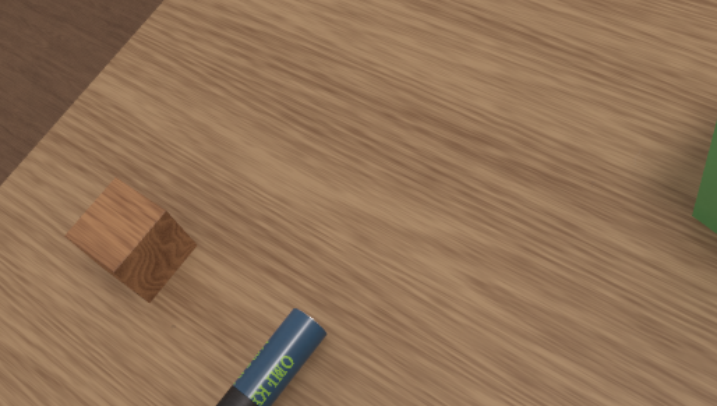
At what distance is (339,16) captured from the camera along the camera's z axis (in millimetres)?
342

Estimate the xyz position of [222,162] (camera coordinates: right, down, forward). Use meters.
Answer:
(-0.054, -0.016, 0.319)

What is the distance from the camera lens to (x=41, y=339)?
0.298 metres

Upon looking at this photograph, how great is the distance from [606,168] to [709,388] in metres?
0.081

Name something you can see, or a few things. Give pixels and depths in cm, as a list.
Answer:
- cube (131, 239): 27.6 cm
- battery (262, 381): 25.4 cm

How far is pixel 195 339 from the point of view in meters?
0.282

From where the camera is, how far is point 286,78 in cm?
33.2

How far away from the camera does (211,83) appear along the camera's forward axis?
1.119ft

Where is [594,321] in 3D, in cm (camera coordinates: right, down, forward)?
(7.4, 3.7, 25.3)

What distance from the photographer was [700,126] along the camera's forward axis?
0.278m

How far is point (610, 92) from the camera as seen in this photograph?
0.961 feet

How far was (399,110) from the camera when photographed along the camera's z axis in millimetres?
311
